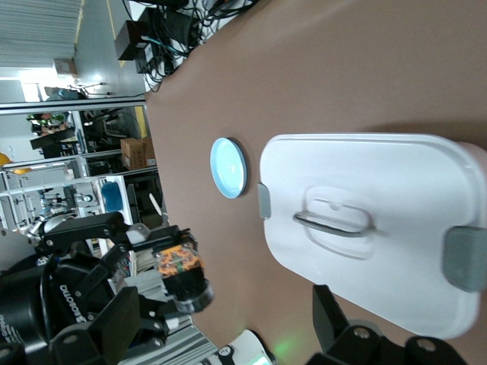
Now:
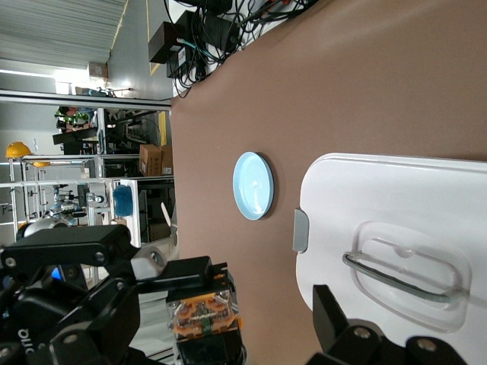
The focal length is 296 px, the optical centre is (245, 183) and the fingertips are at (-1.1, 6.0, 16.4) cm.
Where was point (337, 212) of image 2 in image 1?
[288, 182]
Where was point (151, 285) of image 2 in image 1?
[141, 246]
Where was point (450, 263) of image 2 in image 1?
[364, 209]
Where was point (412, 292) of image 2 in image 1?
[340, 234]
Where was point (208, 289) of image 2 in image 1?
[177, 244]
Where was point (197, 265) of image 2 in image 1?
[169, 231]
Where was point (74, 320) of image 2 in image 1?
[96, 273]
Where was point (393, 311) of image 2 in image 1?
[334, 251]
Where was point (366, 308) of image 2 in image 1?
[317, 254]
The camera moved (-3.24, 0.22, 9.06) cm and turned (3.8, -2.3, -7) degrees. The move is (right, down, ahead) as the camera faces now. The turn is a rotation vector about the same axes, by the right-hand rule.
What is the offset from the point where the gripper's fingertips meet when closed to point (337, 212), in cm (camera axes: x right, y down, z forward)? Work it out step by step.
Match in image 1: (288, 182)
Lens distortion: small
With the camera's turn undone = (288, 182) rotated by (-3.8, 2.3, 7) degrees = (299, 208)
Parallax in x = 299 - 337 = -38 px
Pixels from centre = 299 - 245 = 54 px
Depth = (focal length * move right - pixels from centre * move ahead) / parallax = (296 * (-3.24) - 54 * 9.06) / (-38) = (-959.04 - 489.24) / (-38) = -1448.28 / (-38) = 38.1 cm
Right of the camera = (x - centre x) * depth / focal length = (337 - 245) * 38.1 / 296 = 11.8 cm
Down from the camera = (y - centre y) * depth / focal length = (212 - 183) * 38.1 / 296 = 3.7 cm
Offset = (right, down, depth) - fingertips = (11.8, 3.7, 38.1) - (-1.1, 6.0, 16.4) = (12.9, -2.3, 21.7) cm
Between the fingers? no
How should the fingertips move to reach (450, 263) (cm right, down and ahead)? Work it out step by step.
Match in image 1: (364, 209)
Lens distortion: small
With the camera's turn undone = (364, 209) rotated by (-3.8, 2.3, 7) degrees = (374, 245)
Parallax in x = 374 - 450 = -76 px
Pixels from centre = 374 - 245 = 129 px
Depth = (focal length * move right - pixels from centre * move ahead) / parallax = (296 * (-3.24) - 129 * 9.06) / (-76) = (-959.04 - 1168.74) / (-76) = -2127.78 / (-76) = 28.0 cm
Right of the camera: about 19.7 cm
Down from the camera: about 7.7 cm
Offset = (right, down, depth) - fingertips = (19.7, 7.7, 28.0) - (-1.1, 6.0, 16.4) = (20.8, 1.7, 11.6) cm
Between the fingers? no
